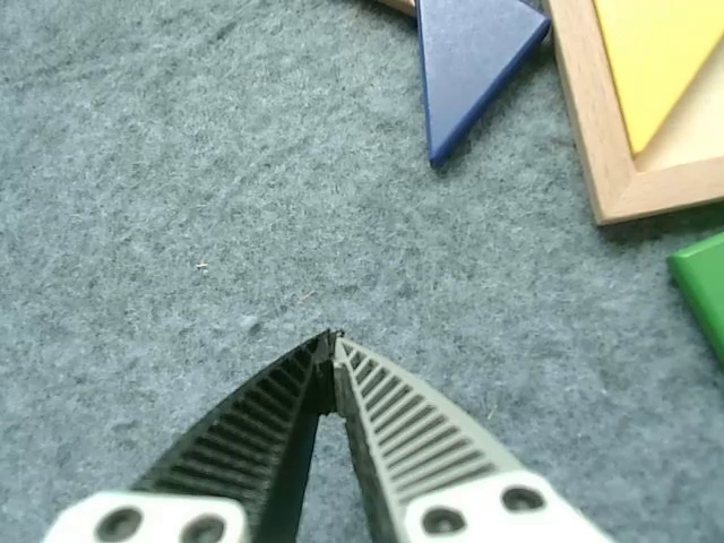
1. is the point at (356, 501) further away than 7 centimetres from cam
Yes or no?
yes
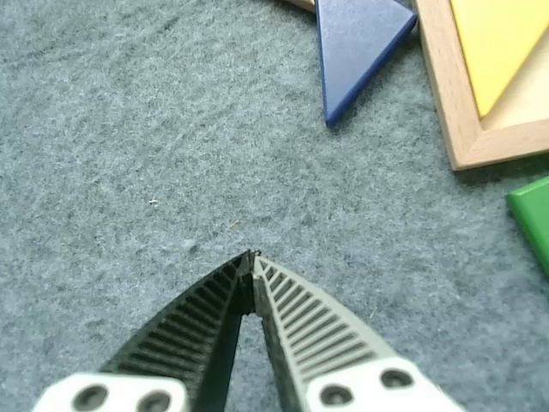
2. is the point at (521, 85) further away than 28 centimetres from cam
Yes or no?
no
